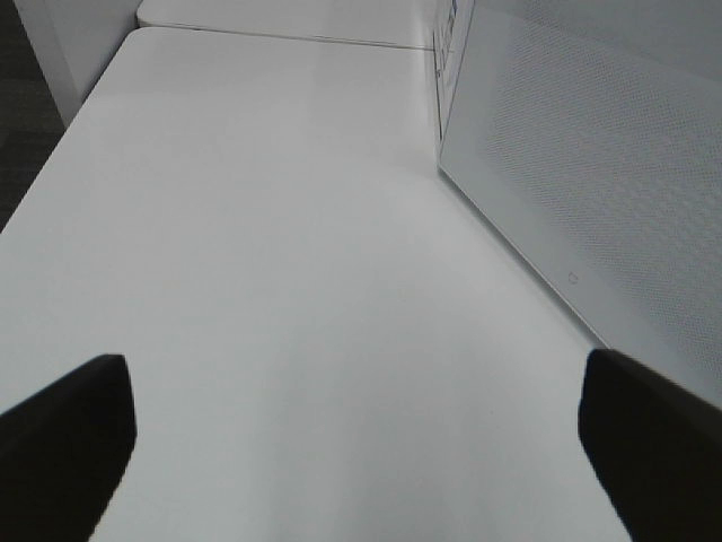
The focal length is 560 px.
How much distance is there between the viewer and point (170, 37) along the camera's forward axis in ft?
2.19

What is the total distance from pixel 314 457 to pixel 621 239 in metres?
0.23

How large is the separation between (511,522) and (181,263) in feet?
0.96

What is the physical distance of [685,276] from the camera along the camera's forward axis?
319mm

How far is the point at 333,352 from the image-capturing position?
39.4 centimetres

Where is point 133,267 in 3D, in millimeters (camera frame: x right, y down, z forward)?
(-174, 16, 433)

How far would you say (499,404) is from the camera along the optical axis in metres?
0.38

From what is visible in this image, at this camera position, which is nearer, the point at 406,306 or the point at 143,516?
the point at 143,516

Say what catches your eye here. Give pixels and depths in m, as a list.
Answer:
- microwave door [587, 171]: 0.363 m

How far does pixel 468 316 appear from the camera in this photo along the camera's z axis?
0.42m

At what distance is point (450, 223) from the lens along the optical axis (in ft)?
1.60

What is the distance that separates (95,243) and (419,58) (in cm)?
42.4

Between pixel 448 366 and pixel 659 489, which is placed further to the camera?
pixel 448 366

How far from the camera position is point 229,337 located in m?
0.40

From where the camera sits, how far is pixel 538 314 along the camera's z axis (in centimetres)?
42.9

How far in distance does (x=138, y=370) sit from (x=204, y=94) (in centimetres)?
33.1

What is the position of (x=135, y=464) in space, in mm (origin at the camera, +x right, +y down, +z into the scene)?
(-132, 129, 332)

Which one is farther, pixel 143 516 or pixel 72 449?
pixel 143 516
